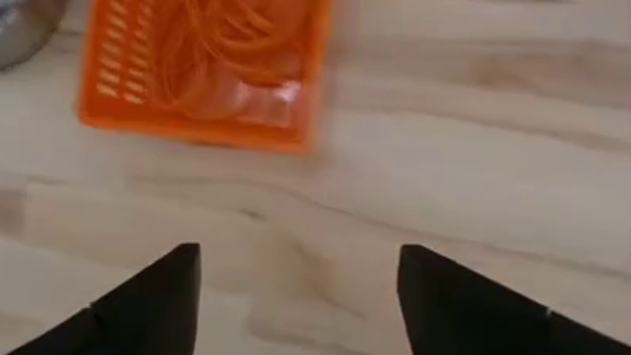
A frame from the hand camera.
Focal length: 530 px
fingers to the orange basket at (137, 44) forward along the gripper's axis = 196 mm.
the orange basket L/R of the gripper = Left.
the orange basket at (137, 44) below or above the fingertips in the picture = Above.
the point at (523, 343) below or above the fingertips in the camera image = Below.
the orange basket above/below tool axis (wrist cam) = Up by 22 mm.
